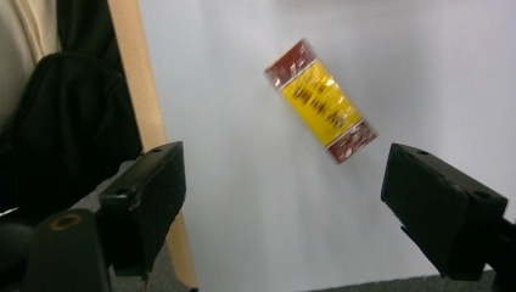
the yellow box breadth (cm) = 2.2
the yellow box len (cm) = 5.7
